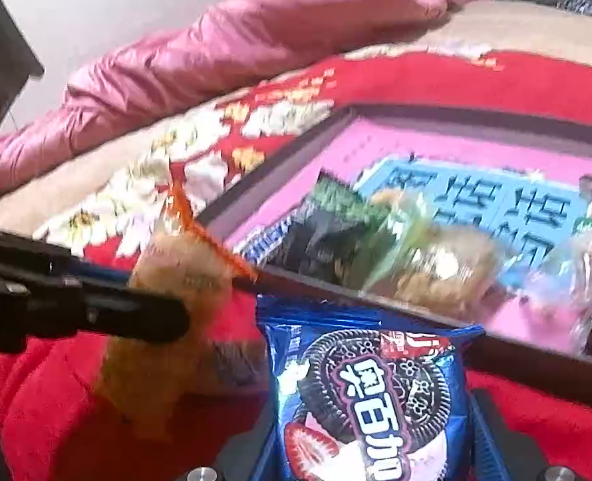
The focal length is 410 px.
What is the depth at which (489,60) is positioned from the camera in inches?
21.09

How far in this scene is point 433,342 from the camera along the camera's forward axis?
103 millimetres

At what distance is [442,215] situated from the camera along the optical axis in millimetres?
248

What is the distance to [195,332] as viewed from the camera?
0.519 ft

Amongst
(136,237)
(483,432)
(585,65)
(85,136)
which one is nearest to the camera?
(483,432)

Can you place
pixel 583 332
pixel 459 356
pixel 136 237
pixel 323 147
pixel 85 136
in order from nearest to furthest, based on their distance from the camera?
pixel 459 356
pixel 583 332
pixel 136 237
pixel 323 147
pixel 85 136

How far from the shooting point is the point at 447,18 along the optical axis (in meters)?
1.048

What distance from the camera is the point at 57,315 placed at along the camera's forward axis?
117 mm

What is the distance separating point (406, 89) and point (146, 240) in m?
0.346

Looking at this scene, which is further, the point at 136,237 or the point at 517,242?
the point at 136,237

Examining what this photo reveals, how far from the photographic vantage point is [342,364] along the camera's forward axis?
103 mm

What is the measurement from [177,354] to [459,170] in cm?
23.5

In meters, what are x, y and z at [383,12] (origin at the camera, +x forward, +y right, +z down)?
(0.796, 0.165, -0.512)

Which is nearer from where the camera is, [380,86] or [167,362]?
[167,362]

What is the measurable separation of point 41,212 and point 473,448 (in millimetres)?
670

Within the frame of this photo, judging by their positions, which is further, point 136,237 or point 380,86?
point 380,86

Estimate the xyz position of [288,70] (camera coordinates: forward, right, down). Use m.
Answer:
(0.792, -0.028, -0.348)

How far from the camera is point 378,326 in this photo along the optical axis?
11.1 centimetres

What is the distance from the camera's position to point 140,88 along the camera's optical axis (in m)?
0.744

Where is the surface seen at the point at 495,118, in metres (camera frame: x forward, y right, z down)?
(0.303, 0.161, -0.108)

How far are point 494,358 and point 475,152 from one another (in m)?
0.213

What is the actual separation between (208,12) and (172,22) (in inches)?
74.95

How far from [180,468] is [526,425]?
151 mm
